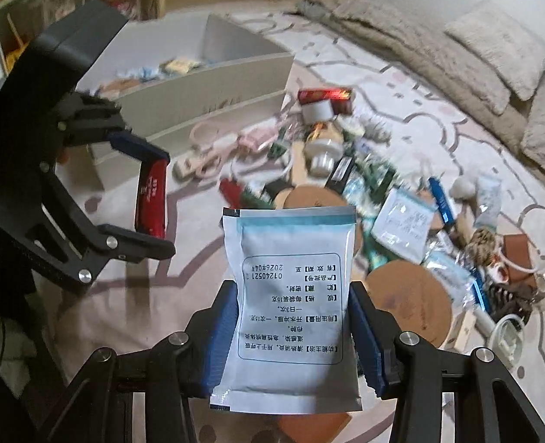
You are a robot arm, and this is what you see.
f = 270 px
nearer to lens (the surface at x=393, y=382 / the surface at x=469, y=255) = surface at x=393, y=382
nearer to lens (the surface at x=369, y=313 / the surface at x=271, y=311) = surface at x=369, y=313
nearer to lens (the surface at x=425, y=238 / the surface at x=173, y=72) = surface at x=425, y=238
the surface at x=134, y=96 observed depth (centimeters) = 23
